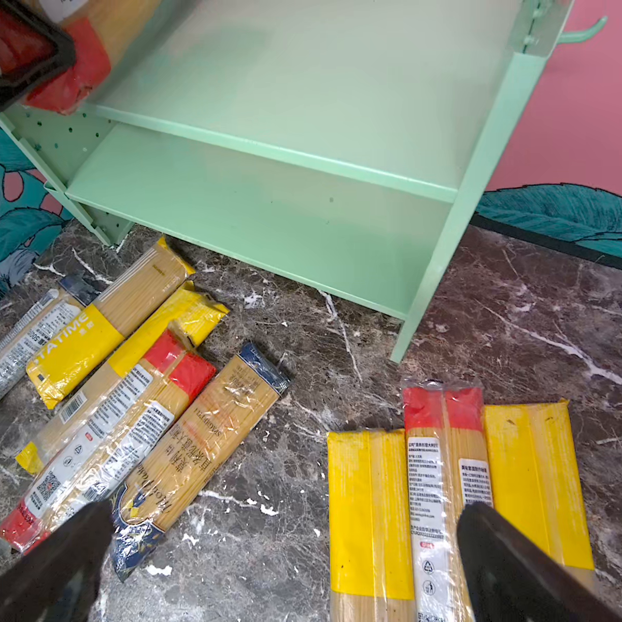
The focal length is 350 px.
The long yellow-banded pack near <109, 320> is at a depth of 20.0 inches.
Measured across, the long yellow-banded pack near <109, 320> comes to 2.8 inches.
